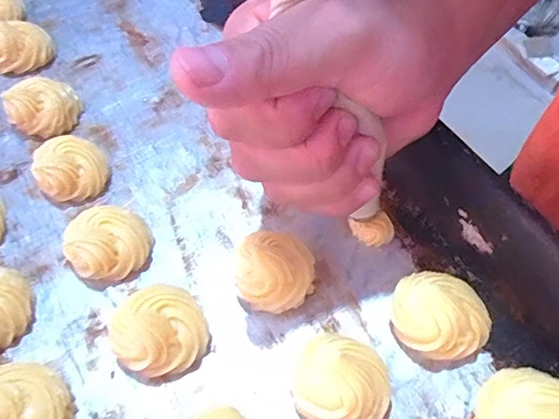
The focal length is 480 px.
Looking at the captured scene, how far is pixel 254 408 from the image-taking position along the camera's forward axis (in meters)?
0.20

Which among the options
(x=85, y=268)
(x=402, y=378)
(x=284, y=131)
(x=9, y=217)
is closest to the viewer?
(x=284, y=131)

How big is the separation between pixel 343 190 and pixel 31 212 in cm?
17.6

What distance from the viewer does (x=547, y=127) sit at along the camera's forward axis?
0.57 m

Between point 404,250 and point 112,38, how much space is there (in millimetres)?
249

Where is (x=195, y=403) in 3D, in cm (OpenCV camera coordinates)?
(-3.6, 8.2, 20.5)

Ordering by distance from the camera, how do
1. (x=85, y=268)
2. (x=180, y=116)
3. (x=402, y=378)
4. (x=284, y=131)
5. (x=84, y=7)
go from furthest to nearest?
(x=84, y=7), (x=180, y=116), (x=85, y=268), (x=402, y=378), (x=284, y=131)

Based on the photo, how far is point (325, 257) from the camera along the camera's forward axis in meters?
0.24

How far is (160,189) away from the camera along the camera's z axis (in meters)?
0.27

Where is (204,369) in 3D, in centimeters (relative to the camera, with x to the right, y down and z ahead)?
(-3.3, 7.0, 21.2)

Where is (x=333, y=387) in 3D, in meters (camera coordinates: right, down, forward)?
(0.020, 0.067, 0.184)

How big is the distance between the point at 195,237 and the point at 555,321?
0.17 m

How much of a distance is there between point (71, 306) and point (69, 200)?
62mm

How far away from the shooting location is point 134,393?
0.681 ft

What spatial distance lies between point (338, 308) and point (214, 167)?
10.7 centimetres

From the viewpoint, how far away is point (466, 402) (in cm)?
20.0

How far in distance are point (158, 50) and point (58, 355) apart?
0.21 metres

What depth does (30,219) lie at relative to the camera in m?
0.26

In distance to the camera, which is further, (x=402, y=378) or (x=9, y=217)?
(x=9, y=217)

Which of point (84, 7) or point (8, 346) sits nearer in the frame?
point (8, 346)

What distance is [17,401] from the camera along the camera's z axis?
0.19 meters

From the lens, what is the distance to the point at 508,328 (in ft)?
0.72
